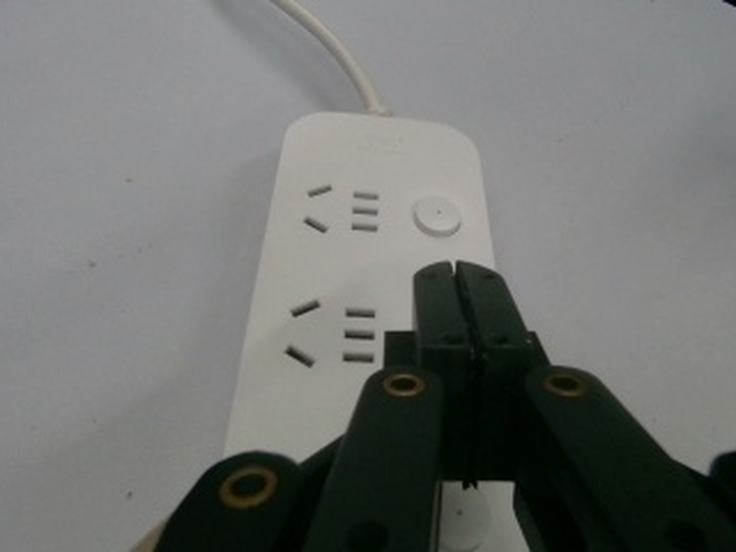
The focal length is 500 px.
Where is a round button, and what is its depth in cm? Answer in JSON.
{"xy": [435, 215], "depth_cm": 15.2}
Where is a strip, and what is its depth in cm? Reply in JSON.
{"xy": [369, 247], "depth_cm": 14.4}
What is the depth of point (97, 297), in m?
0.156
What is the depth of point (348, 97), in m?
0.230
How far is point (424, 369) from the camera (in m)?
0.078
